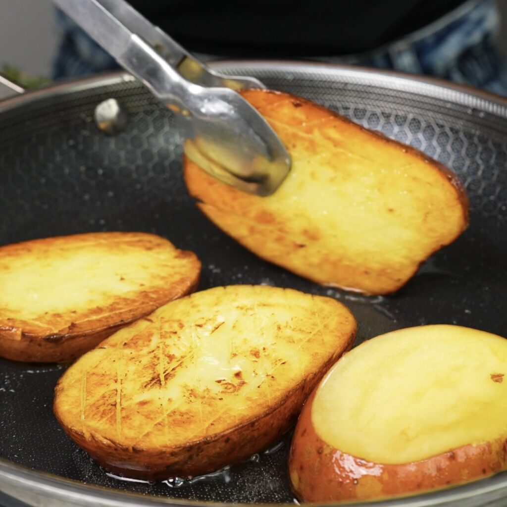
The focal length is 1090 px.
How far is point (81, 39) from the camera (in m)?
0.564
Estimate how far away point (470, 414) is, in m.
0.289
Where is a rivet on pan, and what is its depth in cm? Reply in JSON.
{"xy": [110, 117], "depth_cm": 47.3}
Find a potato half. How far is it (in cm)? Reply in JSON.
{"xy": [202, 379], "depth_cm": 31.4}
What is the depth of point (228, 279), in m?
0.393
